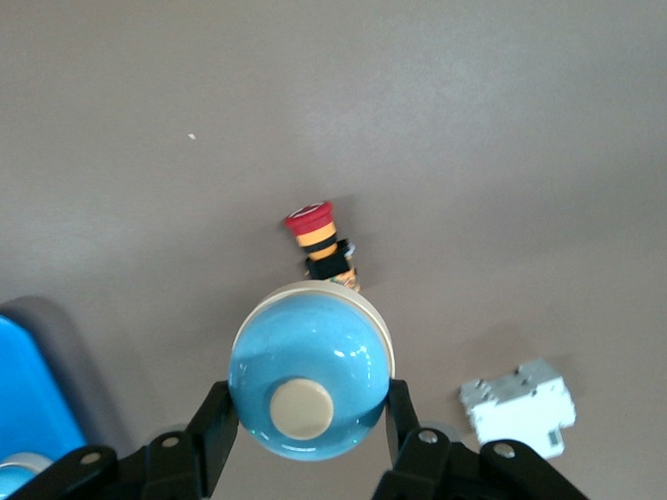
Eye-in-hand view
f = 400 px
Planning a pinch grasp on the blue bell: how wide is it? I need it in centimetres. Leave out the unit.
5
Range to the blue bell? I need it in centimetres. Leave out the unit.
12
